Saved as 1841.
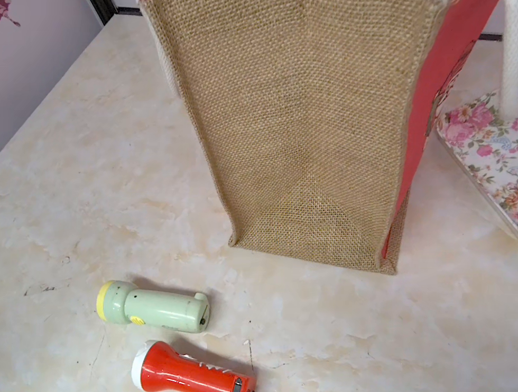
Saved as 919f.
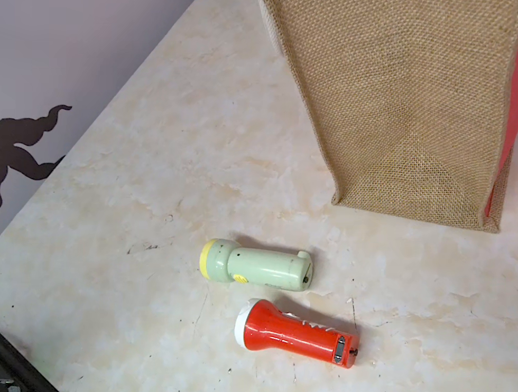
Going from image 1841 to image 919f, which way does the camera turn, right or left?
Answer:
left
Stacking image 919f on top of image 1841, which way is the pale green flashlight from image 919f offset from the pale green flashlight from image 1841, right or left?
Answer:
right
